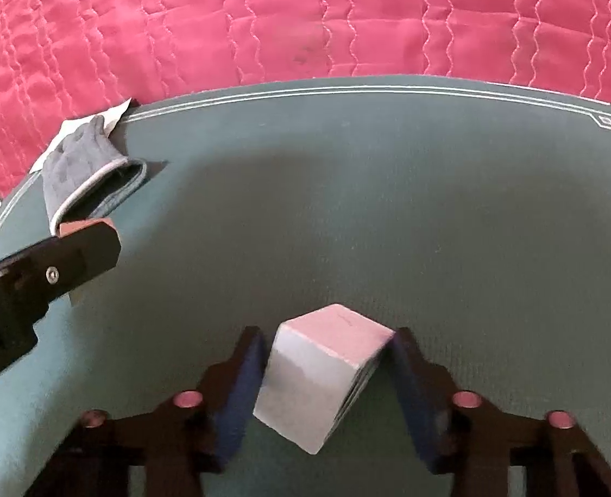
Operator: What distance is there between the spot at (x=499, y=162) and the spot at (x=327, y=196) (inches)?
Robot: 4.7 inches.
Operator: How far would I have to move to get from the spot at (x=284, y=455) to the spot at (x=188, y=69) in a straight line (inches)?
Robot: 14.9 inches.
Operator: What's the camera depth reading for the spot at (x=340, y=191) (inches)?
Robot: 7.5 inches.
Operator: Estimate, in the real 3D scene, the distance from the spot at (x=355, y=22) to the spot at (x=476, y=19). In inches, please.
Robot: 4.9 inches.
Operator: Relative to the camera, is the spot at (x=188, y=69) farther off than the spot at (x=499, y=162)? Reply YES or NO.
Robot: YES.
